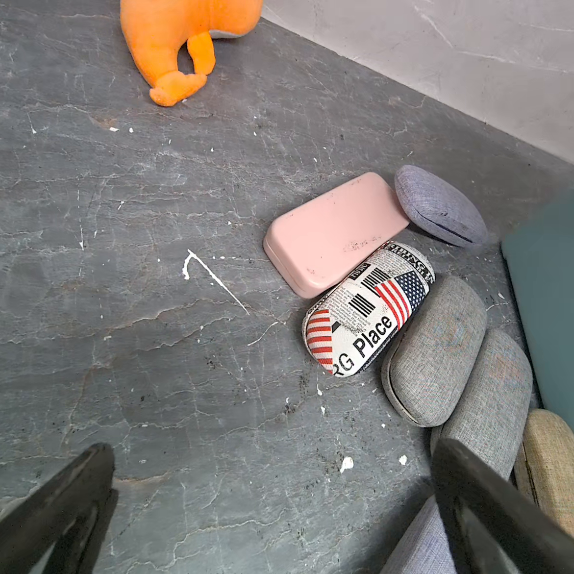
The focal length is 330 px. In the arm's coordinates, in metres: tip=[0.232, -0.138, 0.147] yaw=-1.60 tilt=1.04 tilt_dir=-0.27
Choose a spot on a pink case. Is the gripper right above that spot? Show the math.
Pink case: at (323, 237)
Where the gripper would land: (194, 476)
Error right in the picture ≈ 0.085 m
Error up in the picture ≈ 0.171 m
Picture right, in the arm's axes = (cos(yaw), sin(yaw)) = (cos(-1.60), sin(-1.60)) = (-0.029, -1.000)
Picture up, in the arm's axes = (-sin(yaw), cos(yaw)) = (1.000, -0.029)
Move = error right × picture right + error up × picture up = 0.085 × (-0.029, -1.000) + 0.171 × (1.000, -0.029) = (0.169, -0.090) m
Target = tip + move = (0.232, -0.138) + (0.169, -0.090) = (0.401, -0.228) m
Length of the move = √(0.169² + (-0.090)²) = 0.191 m
Lined up (within 0.02 m)? 0.191 ≥ 0.02, so no
